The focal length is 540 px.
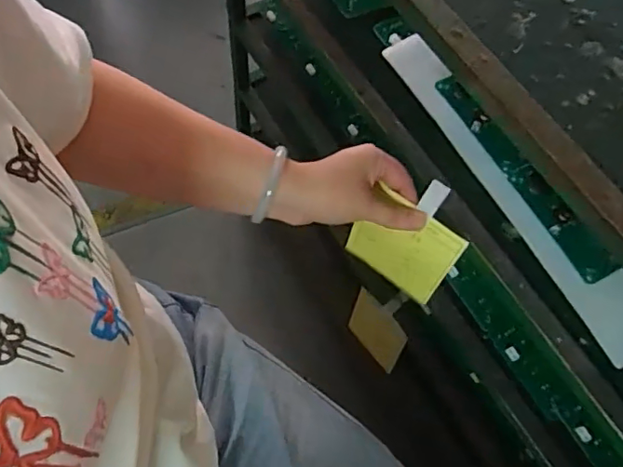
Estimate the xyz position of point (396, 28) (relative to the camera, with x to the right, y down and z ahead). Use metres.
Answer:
(0.082, -0.201, 0.537)

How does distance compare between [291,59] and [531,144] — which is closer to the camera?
[531,144]

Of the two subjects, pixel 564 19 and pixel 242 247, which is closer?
pixel 564 19

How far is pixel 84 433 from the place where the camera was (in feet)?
0.764

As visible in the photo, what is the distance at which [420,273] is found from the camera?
499 mm

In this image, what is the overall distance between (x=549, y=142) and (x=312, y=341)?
2.495ft

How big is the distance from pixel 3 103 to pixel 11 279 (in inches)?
3.18

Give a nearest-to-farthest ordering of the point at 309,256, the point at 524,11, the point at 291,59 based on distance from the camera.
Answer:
1. the point at 524,11
2. the point at 291,59
3. the point at 309,256

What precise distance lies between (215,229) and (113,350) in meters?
0.868

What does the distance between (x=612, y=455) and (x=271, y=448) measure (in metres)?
0.320

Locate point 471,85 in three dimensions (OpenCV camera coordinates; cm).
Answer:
(11.0, -10.3, 38.4)

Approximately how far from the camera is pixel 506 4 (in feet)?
1.352

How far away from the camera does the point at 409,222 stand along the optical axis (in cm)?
46.7

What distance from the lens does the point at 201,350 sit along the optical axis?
18.29 inches

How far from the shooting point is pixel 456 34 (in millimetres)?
386

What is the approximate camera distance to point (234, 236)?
111.2 cm

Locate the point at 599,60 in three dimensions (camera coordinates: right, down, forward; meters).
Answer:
(0.201, -0.121, 0.395)

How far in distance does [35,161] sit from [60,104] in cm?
7.7

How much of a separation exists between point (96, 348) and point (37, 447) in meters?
0.047

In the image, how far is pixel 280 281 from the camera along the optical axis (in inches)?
43.21

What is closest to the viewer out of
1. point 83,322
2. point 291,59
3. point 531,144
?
point 83,322

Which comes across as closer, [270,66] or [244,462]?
[244,462]

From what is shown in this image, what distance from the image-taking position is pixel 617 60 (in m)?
0.396
